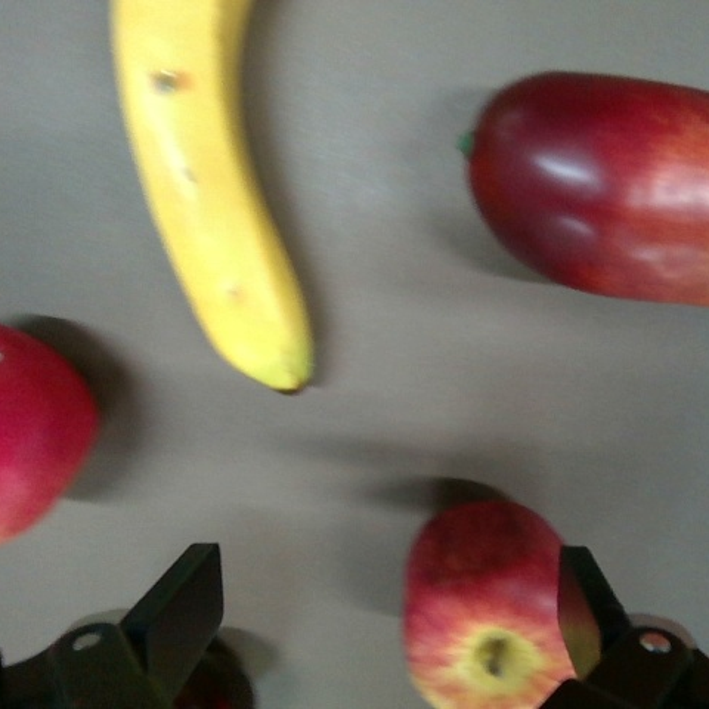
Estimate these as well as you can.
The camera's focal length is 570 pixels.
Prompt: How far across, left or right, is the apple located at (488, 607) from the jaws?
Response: Right: 1.2 inches

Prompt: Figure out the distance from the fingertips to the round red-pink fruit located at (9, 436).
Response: 5.1 inches

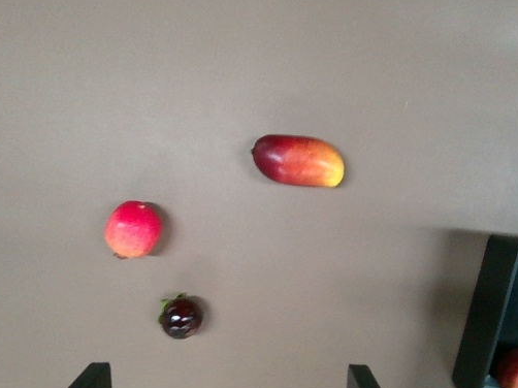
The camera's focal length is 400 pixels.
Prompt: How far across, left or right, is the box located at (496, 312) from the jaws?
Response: Right: 11.4 inches

